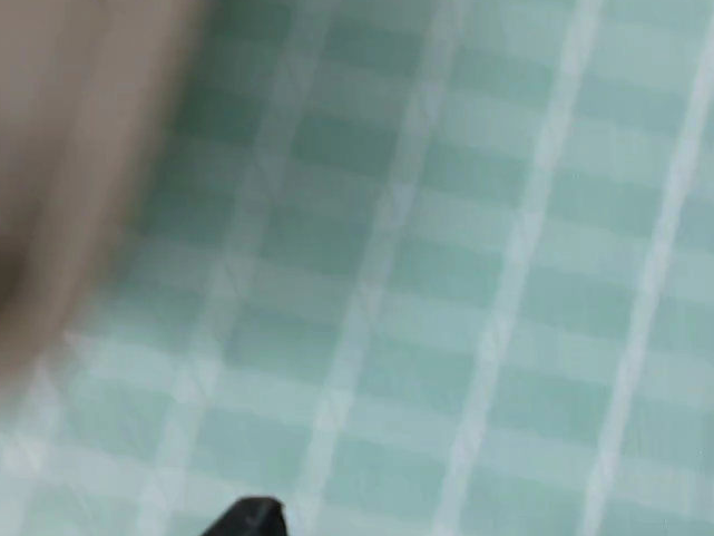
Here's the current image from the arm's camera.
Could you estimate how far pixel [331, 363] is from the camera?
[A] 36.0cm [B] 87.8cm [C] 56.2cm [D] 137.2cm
A

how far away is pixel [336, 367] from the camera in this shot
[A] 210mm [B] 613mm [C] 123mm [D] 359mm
D

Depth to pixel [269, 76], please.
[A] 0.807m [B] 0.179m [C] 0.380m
C

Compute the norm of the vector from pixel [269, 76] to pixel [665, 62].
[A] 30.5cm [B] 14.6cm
B

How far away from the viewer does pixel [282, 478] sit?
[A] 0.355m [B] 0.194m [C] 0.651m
A

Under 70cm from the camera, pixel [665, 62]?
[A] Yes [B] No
A

